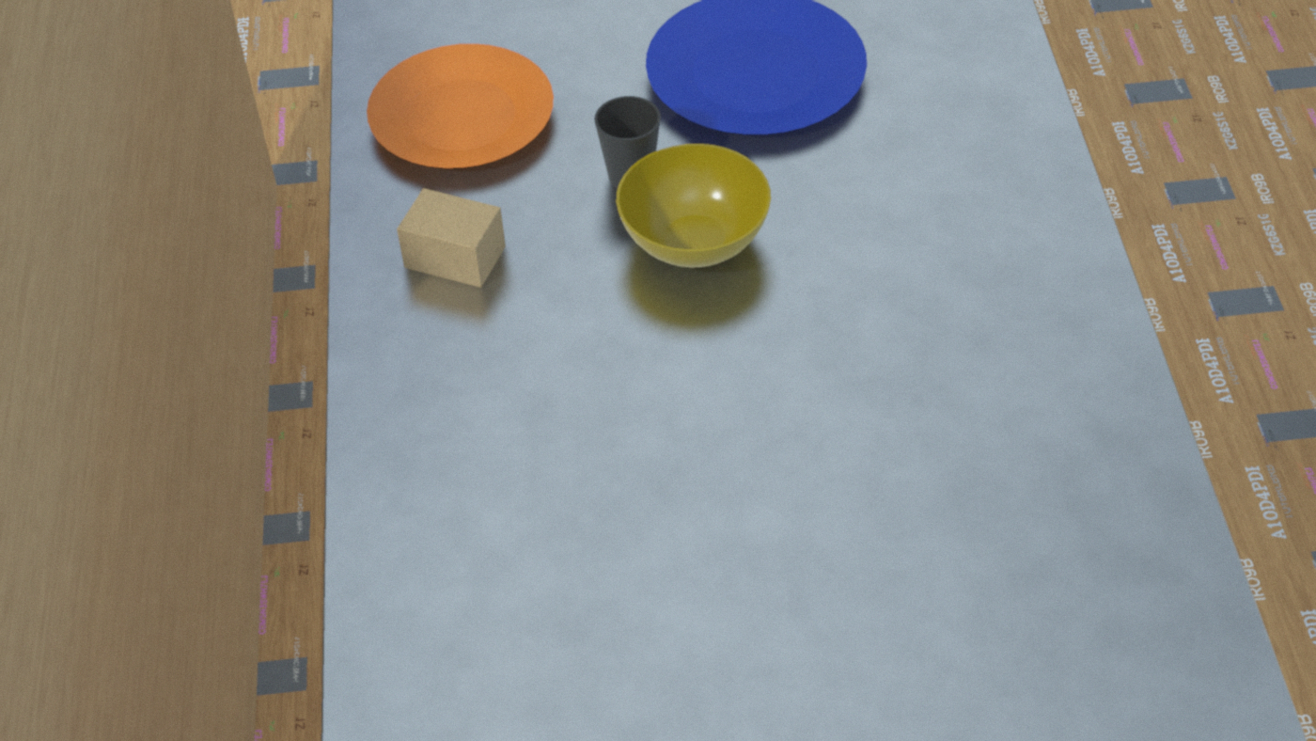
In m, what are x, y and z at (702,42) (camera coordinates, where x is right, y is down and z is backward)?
(0.053, -0.390, -2.300)

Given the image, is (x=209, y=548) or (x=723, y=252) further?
(x=209, y=548)

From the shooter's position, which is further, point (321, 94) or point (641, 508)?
point (321, 94)

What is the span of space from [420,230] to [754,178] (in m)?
0.361

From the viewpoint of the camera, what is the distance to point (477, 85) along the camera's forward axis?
2.266 metres

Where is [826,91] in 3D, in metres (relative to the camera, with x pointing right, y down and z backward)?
(0.195, -0.322, -2.228)

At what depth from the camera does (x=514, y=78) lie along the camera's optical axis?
2261mm

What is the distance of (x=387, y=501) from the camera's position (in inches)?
73.67

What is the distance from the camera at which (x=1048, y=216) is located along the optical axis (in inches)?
82.53

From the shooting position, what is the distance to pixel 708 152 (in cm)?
209.9

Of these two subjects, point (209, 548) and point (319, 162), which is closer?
point (209, 548)

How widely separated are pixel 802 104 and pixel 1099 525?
0.650 meters

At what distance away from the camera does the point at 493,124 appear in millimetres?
2219

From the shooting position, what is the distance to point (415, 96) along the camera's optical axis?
225.4 cm

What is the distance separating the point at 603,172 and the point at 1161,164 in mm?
1358

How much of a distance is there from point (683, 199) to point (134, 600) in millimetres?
716

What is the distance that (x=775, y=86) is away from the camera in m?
2.247
